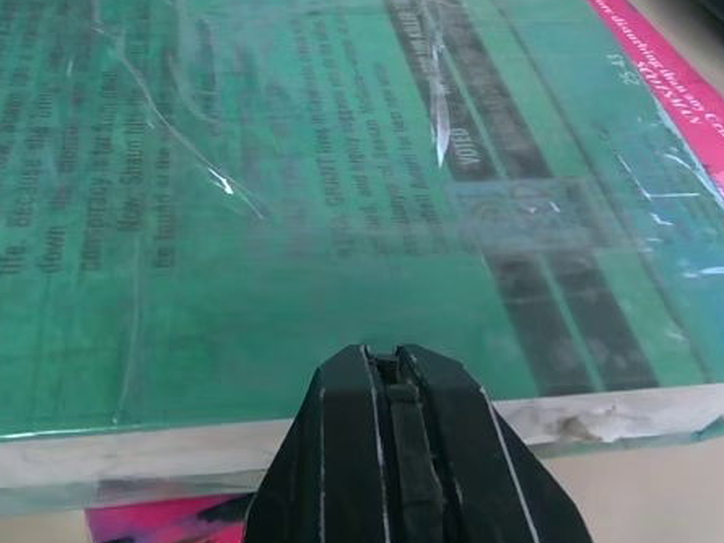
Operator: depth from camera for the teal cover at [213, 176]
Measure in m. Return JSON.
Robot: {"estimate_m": 0.128}
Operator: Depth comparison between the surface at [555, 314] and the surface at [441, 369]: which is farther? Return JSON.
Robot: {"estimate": "surface at [555, 314]"}
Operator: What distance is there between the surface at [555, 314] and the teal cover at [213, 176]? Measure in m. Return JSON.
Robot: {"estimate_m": 0.071}
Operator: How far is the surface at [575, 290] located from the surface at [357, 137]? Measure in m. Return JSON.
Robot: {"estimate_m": 0.056}
